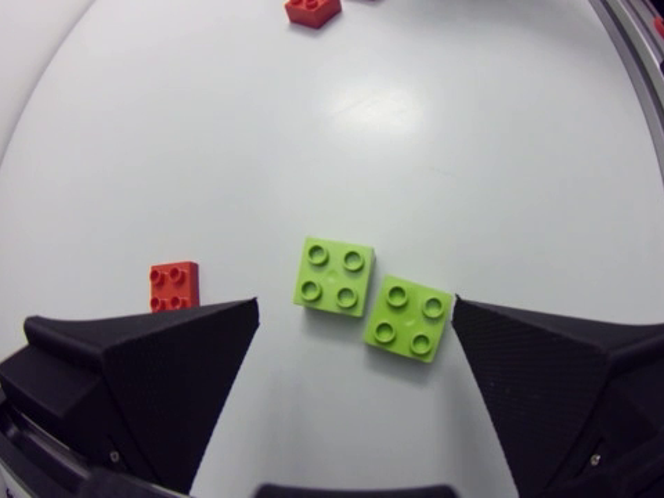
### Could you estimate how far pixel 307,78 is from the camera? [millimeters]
186 millimeters

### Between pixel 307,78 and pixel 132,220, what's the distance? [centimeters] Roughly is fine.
16 centimeters

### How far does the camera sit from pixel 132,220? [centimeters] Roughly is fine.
19 centimeters

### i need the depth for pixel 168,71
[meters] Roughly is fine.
0.22 meters

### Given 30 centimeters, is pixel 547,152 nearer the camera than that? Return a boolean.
true

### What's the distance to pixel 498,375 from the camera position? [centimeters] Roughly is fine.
8 centimeters

